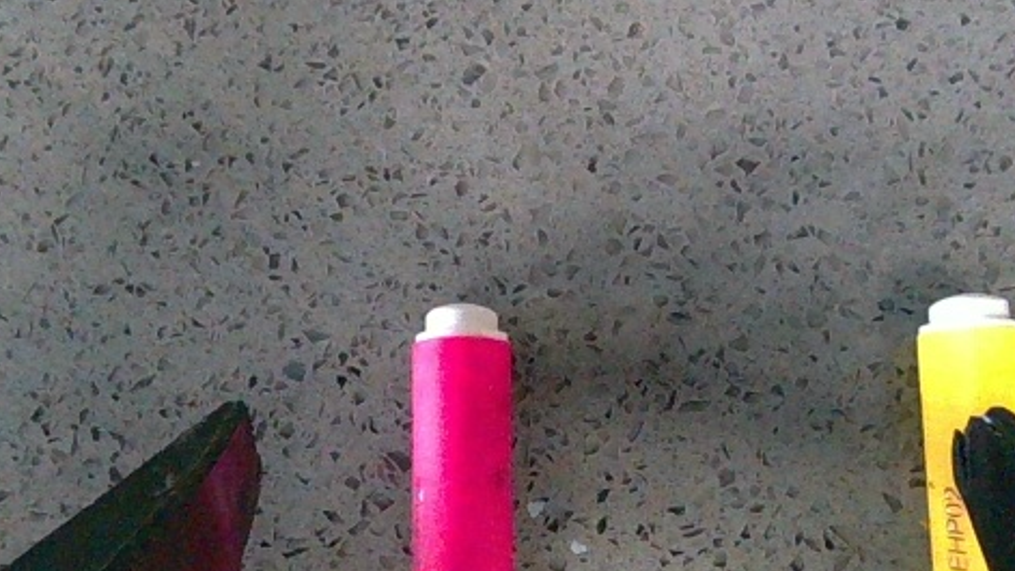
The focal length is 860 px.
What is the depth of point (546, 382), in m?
0.14
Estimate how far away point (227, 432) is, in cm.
9.3
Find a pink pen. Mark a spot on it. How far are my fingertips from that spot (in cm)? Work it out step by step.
Where the fingertips would meet: at (589, 431), depth ~ 10.0 cm
Pink pen: at (462, 356), depth ~ 13.0 cm
Ahead = object depth - fingertip depth = 13.0 - 10.0 = 3.0 cm
Right of the fingertips ~ -1.7 cm
Down from the fingertips ~ -0.5 cm
Total distance = sqrt(ahead**2 + right**2 + down**2) = sqrt(3.0**2 + (-1.7)**2 + (-0.5)**2) = 3.5 cm
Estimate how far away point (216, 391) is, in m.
0.15
